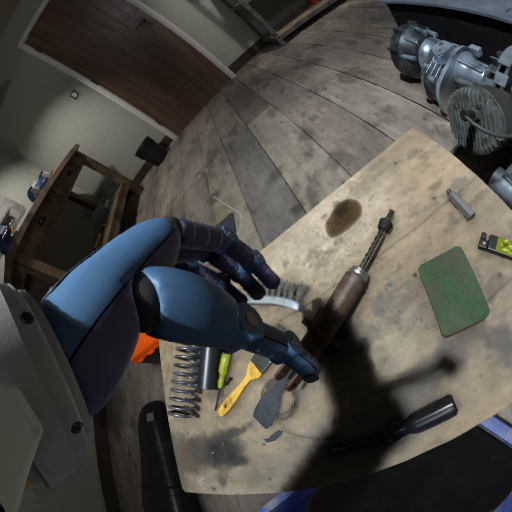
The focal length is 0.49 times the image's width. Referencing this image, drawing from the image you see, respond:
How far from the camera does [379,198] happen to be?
37.1 centimetres

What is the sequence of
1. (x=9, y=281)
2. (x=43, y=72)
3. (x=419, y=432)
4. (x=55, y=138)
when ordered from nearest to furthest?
(x=419, y=432)
(x=9, y=281)
(x=43, y=72)
(x=55, y=138)

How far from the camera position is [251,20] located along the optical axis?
1.634 metres

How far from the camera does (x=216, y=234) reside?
0.163 metres

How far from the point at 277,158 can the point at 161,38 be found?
71.10 inches

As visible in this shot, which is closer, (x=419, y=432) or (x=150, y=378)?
(x=419, y=432)

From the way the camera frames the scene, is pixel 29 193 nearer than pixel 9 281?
No

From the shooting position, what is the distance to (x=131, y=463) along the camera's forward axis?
3.105 feet

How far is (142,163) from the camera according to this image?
248.7 centimetres

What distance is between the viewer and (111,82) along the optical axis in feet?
5.446

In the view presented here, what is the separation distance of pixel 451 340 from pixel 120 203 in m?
2.375

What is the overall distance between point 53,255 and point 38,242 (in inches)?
28.75

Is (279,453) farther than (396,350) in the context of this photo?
Yes

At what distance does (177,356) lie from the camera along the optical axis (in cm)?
47.8

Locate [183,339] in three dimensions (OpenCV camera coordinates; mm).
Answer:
(-28, 32, 92)

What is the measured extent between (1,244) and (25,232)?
0.606 feet

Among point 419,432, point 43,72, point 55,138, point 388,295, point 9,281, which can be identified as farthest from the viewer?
point 55,138

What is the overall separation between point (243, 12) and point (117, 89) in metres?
1.368

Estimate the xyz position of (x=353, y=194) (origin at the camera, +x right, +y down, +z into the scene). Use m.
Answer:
(0.169, -0.107, 0.408)

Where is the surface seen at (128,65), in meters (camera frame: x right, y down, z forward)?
(-1.136, -1.697, 1.601)

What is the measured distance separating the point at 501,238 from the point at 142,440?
125.2 cm

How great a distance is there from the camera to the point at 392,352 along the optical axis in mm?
278

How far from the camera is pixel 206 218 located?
1.214 m
